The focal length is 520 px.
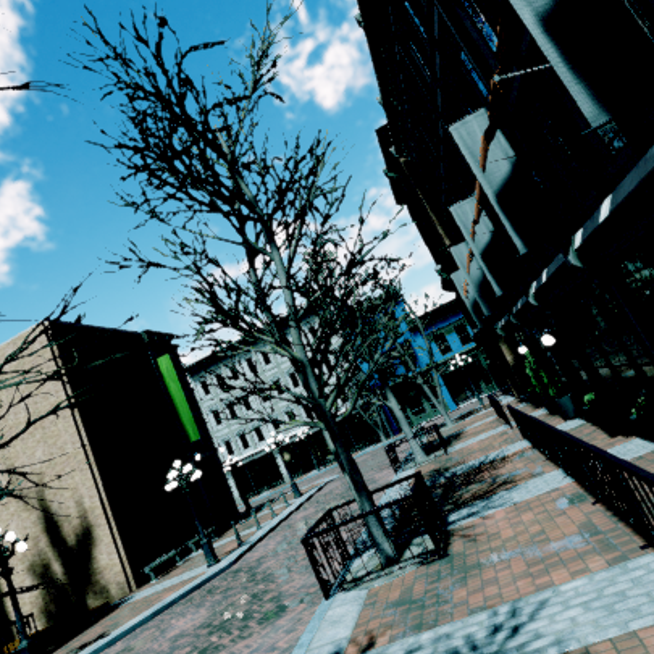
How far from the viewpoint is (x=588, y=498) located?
26.3ft

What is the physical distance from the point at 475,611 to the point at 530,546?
159 centimetres

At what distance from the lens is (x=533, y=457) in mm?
12396

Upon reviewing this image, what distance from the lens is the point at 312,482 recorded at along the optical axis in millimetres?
35791

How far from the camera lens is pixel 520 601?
18.6 ft

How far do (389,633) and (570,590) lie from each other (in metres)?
2.17

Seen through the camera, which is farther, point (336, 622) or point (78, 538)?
point (78, 538)

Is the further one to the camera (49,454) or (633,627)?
(49,454)

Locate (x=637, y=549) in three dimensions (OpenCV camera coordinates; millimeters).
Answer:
(3285, 2374, 5782)

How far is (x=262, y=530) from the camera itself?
2079 centimetres

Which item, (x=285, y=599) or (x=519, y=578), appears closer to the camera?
(x=519, y=578)

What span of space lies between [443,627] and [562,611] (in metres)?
1.34

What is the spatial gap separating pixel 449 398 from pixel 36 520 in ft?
101

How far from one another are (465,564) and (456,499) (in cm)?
420

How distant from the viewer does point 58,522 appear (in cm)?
2071

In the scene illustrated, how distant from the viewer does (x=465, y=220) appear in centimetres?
1487

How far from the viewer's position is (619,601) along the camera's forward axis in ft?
16.0

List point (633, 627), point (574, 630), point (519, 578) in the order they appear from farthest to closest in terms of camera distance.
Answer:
1. point (519, 578)
2. point (574, 630)
3. point (633, 627)

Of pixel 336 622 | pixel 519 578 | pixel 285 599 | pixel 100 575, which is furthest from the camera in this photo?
pixel 100 575

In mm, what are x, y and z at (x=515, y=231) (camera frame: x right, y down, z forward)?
(3429, -1757, 9678)

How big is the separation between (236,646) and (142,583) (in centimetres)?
1398

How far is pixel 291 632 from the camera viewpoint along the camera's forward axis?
26.9ft

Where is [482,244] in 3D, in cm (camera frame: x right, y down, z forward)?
(428, -232, 1471)
